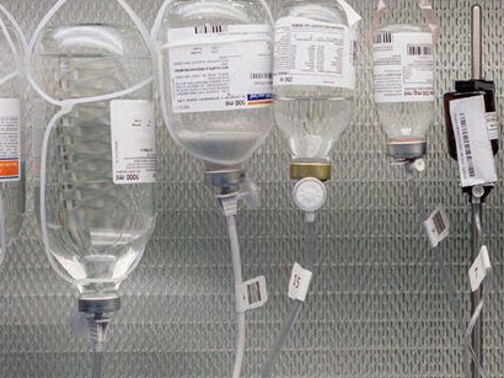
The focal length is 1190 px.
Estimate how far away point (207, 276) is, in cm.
98.0
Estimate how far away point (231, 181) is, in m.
0.867
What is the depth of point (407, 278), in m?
0.977
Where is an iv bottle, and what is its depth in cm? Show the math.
Location: (97, 155)
Edges: (95, 24), (100, 301)
Span in the image = √((100 - 95)² + (301 - 24)²) = 277 px
True span ≈ 20.6 cm
Distance from the camera = focal length · true span / span in the image = 1190 · 20.6 / 277 = 88.5 cm
